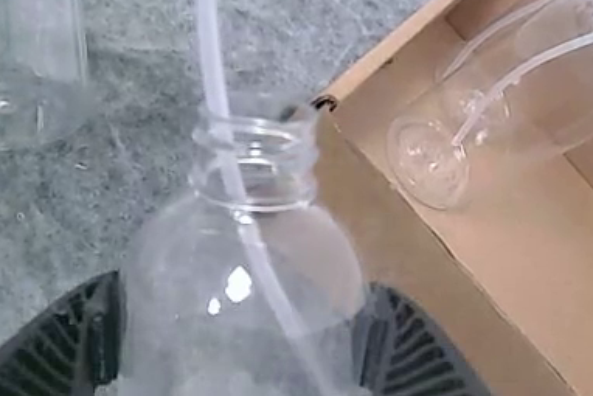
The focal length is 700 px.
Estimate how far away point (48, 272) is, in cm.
18.4
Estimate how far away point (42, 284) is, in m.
0.182
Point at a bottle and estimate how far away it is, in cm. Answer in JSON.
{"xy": [239, 389], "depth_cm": 12.3}
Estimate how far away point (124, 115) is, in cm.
21.5
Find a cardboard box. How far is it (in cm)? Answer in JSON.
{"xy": [570, 280], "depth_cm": 28.0}
